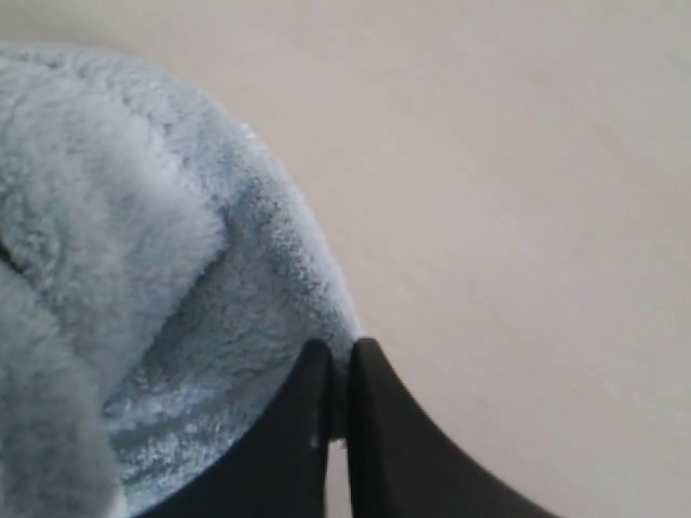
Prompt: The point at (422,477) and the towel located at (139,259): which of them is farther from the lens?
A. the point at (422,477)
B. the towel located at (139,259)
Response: B

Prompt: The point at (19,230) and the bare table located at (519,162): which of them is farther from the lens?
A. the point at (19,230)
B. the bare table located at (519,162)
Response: B

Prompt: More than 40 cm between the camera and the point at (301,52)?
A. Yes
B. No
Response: B

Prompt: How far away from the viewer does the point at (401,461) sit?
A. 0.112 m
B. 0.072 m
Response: B

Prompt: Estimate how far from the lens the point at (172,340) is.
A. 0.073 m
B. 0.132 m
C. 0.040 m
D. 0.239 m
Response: B

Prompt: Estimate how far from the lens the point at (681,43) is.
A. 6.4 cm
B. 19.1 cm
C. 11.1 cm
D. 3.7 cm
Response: B

